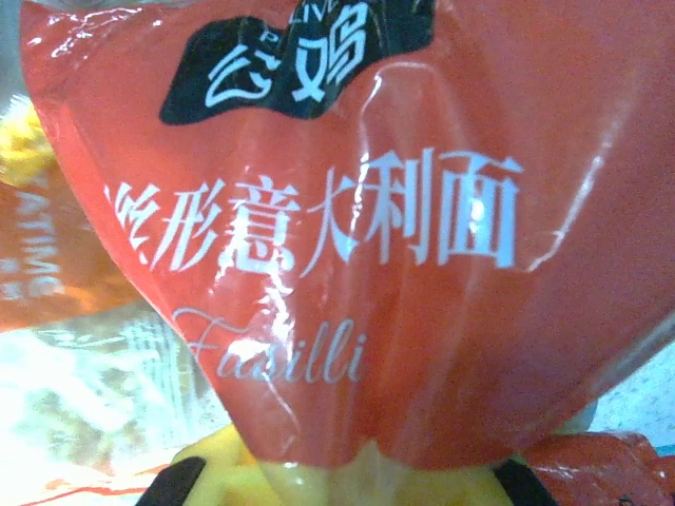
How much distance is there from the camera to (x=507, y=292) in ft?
0.199

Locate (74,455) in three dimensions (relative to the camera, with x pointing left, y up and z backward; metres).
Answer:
(0.184, -0.138, -0.283)

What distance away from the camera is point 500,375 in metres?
0.062

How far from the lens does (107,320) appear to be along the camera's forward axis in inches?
10.27

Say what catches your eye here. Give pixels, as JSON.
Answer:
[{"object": "red bag", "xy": [369, 211]}]

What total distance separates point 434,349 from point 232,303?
0.104ft

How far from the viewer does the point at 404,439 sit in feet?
0.206

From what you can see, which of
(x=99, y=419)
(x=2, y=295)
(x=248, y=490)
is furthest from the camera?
(x=99, y=419)

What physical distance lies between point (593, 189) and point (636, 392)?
0.255 m

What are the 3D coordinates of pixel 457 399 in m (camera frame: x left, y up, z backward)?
(-0.018, -0.021, -0.062)

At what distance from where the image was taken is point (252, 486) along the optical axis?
58 millimetres

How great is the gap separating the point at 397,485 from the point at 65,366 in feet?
0.891

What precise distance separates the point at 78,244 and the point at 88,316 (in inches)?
1.87

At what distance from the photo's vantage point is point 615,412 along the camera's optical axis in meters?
0.251

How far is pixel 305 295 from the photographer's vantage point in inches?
2.46

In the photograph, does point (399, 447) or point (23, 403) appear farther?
point (23, 403)

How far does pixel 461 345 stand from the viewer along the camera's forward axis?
61 millimetres

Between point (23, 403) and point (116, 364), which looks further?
point (23, 403)
